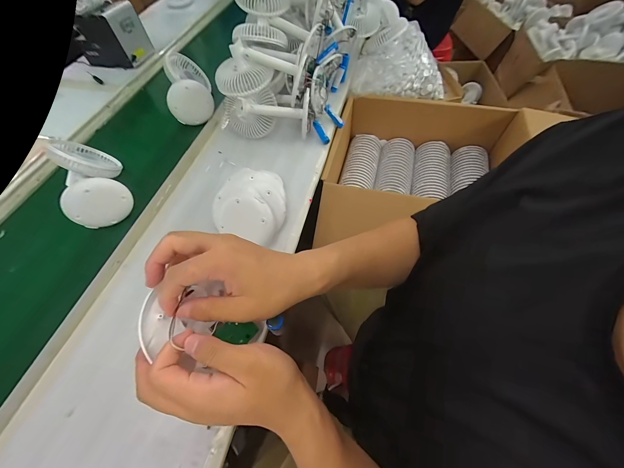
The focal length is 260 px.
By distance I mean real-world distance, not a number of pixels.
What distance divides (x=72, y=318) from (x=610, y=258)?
2.299 ft

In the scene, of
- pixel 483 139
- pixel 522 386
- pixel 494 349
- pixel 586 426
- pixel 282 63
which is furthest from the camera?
pixel 483 139

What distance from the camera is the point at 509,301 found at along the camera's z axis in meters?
0.189

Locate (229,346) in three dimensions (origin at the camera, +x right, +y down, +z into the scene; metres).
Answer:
(-0.068, 0.093, 0.217)

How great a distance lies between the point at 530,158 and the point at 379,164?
66.0 centimetres

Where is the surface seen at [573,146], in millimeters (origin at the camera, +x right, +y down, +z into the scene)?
(202, -67, 202)

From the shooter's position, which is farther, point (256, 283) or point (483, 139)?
point (483, 139)

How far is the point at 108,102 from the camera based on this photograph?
2.615 feet

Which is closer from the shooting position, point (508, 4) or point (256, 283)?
point (256, 283)

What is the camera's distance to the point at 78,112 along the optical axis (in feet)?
2.661

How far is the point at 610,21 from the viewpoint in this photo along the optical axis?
116.7cm

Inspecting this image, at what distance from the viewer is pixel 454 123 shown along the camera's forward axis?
0.787 metres

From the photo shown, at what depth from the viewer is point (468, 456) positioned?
0.176 m

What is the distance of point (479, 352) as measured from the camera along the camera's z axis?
195mm

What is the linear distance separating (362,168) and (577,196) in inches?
27.16

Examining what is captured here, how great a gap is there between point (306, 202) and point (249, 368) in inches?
16.12

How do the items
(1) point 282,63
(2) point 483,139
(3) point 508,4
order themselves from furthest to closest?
(3) point 508,4
(2) point 483,139
(1) point 282,63

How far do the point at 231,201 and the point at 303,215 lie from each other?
14.9cm

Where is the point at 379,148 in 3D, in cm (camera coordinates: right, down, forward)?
(23.1, -29.2, 90.0)

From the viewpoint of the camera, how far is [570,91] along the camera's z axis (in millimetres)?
1114

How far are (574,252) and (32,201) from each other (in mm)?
934

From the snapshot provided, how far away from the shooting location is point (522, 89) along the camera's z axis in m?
1.154

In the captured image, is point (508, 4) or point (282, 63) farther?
point (508, 4)
